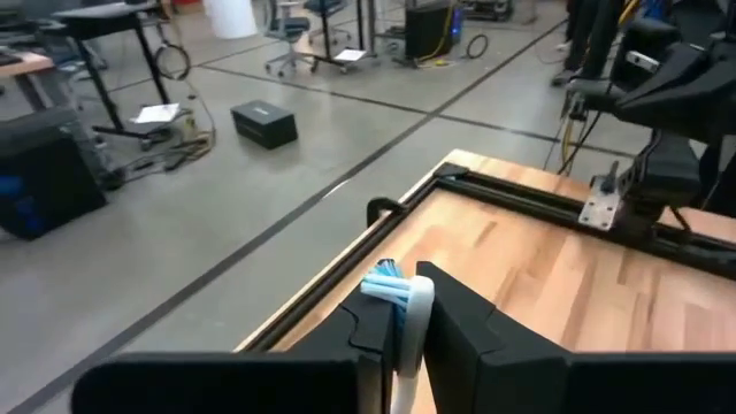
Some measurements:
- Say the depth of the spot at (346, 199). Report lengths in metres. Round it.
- 2.3m.
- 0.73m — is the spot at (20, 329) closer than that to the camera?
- No.
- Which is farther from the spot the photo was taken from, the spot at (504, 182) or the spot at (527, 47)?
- The spot at (527, 47).
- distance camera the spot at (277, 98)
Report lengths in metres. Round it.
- 3.7m.
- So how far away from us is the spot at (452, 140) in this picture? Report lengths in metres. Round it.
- 2.8m.
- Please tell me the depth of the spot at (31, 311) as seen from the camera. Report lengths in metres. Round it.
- 1.7m.
